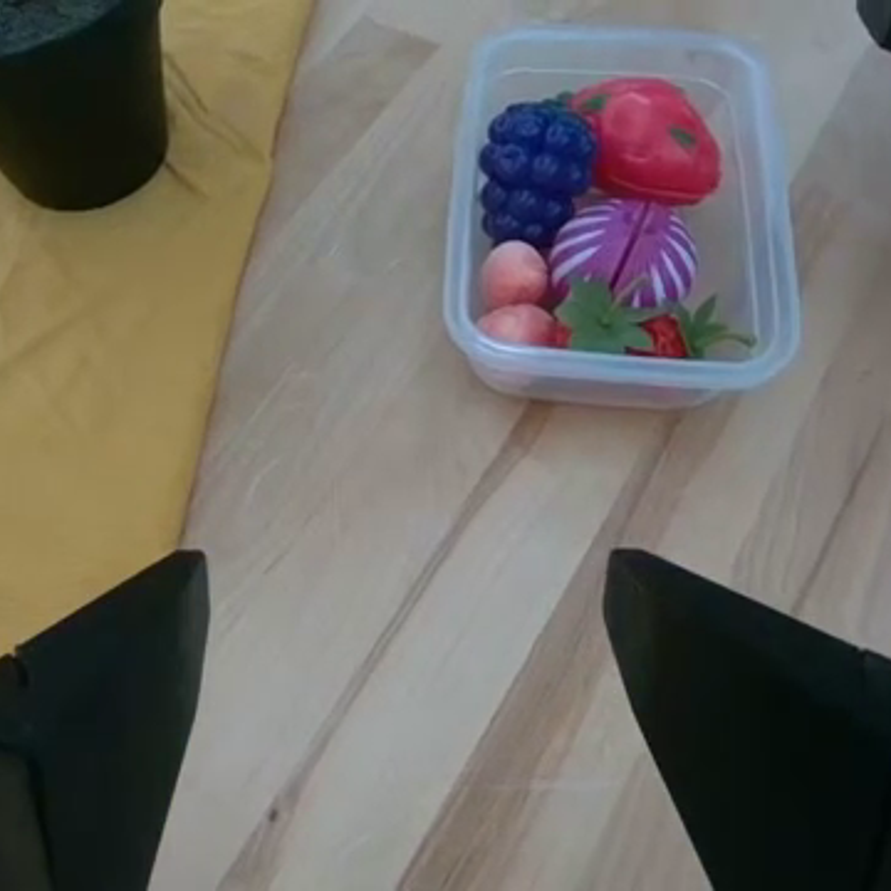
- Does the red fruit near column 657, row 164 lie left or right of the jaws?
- From what I can see, right.
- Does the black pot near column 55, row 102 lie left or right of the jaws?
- From what I can see, left.
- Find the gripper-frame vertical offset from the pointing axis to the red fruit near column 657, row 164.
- Move 0.055 meters up.
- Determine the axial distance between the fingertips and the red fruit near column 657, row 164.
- The red fruit near column 657, row 164: 0.245 meters.
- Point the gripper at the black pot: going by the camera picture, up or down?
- Shift up.
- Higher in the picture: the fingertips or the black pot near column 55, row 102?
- The black pot near column 55, row 102 is higher in the picture.
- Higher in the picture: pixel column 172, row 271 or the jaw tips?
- In the picture, pixel column 172, row 271 appears higher than the jaw tips.
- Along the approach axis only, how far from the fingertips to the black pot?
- Approximately 0.244 meters.
